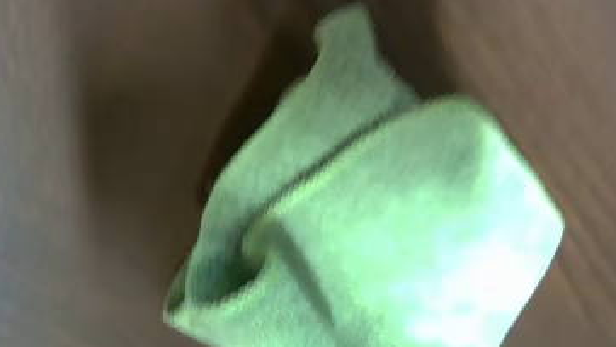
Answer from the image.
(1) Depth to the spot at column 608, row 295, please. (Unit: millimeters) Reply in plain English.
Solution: The camera is separated from the spot at column 608, row 295 by 350 mm.
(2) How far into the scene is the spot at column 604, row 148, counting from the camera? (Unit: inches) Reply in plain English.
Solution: The spot at column 604, row 148 lies at roughly 12.7 in from the camera.
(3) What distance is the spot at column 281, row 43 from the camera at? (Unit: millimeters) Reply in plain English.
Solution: Looking through the camera, the spot at column 281, row 43 is about 216 mm away.
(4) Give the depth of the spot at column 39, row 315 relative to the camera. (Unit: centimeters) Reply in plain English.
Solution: The camera sees the spot at column 39, row 315 at a depth of 18.7 cm.
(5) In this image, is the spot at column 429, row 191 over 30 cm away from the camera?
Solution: no
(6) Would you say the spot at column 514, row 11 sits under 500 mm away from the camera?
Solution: yes
